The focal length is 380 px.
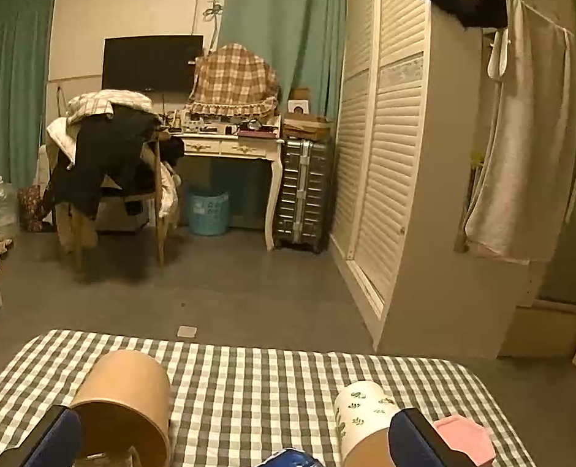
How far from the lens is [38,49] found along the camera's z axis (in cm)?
239.3

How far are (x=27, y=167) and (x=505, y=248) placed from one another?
3.358 m

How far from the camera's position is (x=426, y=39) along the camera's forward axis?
1106 mm

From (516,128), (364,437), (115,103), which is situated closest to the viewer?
(364,437)

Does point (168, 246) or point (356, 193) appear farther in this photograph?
point (168, 246)

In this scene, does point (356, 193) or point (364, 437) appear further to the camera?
point (356, 193)

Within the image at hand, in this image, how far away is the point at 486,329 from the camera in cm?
140.7

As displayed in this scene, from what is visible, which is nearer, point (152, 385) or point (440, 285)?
point (152, 385)

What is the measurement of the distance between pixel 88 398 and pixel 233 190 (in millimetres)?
2545

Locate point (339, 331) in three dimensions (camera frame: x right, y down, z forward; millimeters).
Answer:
(223, 405, 1544)

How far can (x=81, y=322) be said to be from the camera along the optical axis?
51.64 inches

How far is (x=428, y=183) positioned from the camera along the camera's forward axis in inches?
48.25

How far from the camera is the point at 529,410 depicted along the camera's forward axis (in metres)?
1.116

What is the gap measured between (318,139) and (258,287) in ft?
3.463

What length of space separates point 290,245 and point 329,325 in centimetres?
101.4

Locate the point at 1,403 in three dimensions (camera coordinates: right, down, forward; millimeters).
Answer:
(-279, 156, 262)

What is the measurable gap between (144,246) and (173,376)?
2002mm

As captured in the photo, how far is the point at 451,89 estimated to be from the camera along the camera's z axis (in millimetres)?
1140

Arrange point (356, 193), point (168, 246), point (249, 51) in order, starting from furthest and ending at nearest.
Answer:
point (249, 51) → point (168, 246) → point (356, 193)

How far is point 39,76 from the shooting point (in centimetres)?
245.6

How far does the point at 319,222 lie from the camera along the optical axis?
8.020 feet

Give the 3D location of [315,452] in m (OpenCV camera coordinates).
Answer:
(0.030, 0.192, 0.296)

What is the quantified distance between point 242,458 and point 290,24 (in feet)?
9.130
